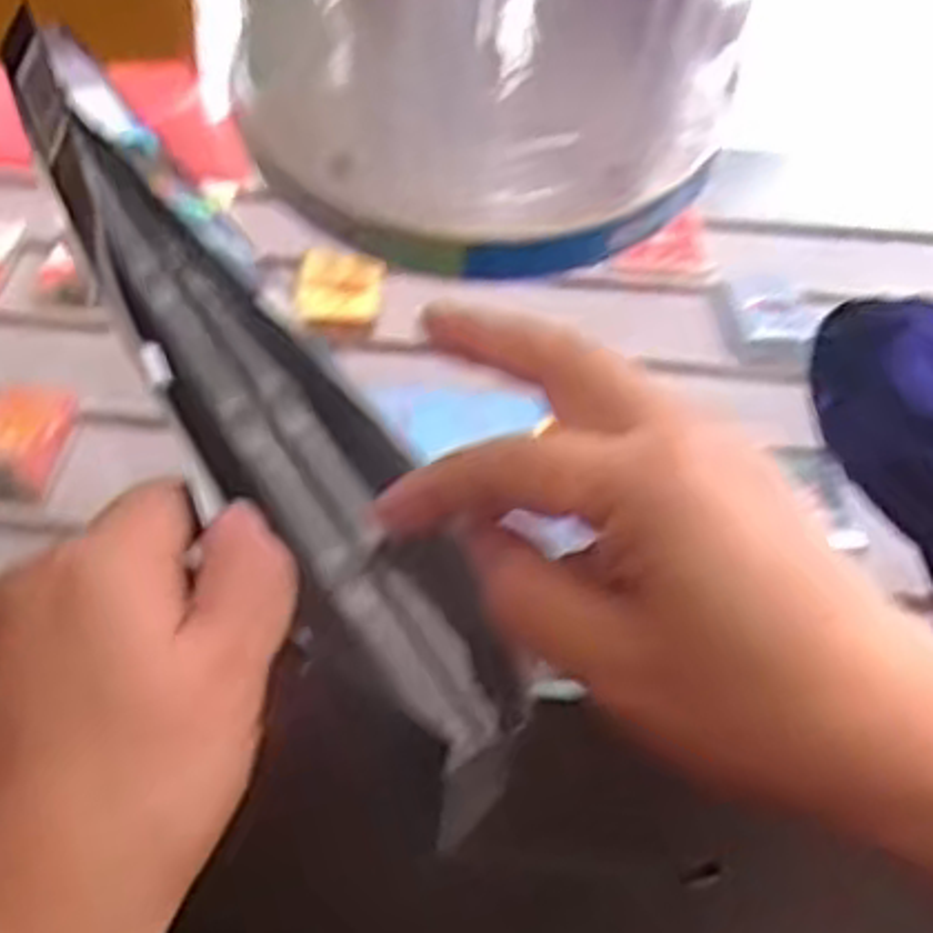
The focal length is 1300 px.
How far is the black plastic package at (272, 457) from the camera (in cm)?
37.0
